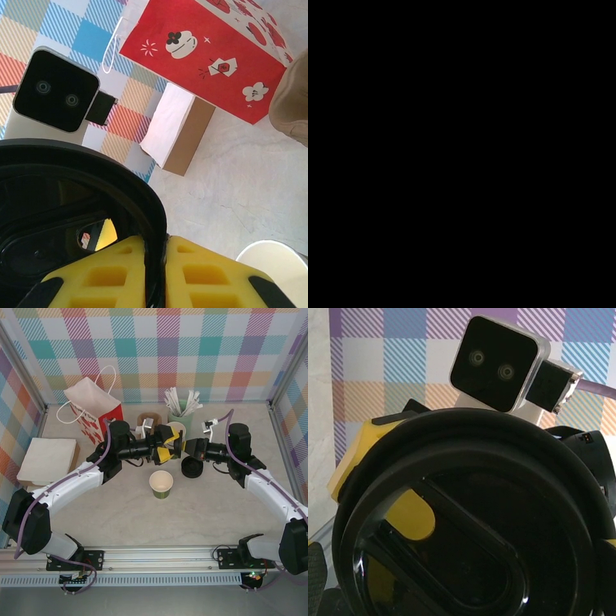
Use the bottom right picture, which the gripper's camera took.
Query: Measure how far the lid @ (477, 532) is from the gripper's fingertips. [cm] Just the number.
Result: 0.9
